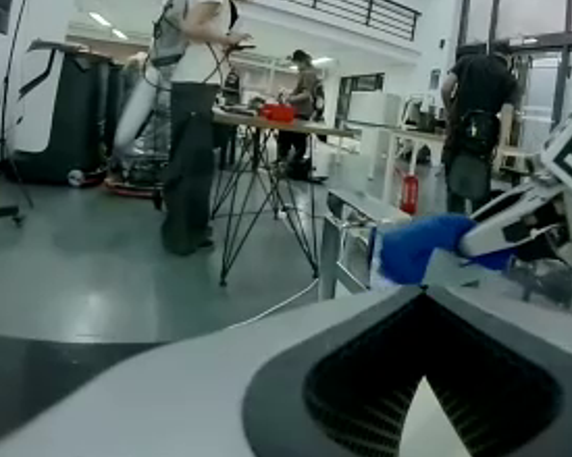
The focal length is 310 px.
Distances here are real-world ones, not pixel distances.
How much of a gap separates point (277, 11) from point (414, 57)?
3074 mm

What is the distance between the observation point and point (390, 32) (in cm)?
541.0

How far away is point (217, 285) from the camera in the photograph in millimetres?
1537

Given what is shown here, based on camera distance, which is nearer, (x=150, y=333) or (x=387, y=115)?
(x=150, y=333)

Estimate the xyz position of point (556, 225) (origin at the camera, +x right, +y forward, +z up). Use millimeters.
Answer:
(244, 225, -12)

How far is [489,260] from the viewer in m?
0.277

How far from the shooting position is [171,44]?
1421 mm

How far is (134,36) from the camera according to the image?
6.102 m

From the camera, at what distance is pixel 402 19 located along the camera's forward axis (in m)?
5.385

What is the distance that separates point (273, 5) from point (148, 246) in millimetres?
4857

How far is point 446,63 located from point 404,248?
635.7 centimetres

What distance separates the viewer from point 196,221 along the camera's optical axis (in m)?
1.754

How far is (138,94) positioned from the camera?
1437mm

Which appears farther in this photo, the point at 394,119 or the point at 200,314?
the point at 394,119

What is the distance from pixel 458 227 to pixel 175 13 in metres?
1.637

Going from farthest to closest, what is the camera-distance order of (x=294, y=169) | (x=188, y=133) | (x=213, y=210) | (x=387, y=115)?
(x=387, y=115), (x=294, y=169), (x=213, y=210), (x=188, y=133)

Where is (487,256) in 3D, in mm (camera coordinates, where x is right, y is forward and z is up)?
(195, 277, -38)

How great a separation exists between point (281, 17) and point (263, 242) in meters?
4.683

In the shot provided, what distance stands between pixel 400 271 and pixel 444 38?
659.5cm

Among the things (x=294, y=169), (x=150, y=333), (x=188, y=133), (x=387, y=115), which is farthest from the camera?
(x=387, y=115)

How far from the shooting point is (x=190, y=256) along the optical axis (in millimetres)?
1760

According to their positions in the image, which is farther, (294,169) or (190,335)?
(294,169)

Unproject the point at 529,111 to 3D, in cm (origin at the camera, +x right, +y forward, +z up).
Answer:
(383.0, 376.5, 178.0)
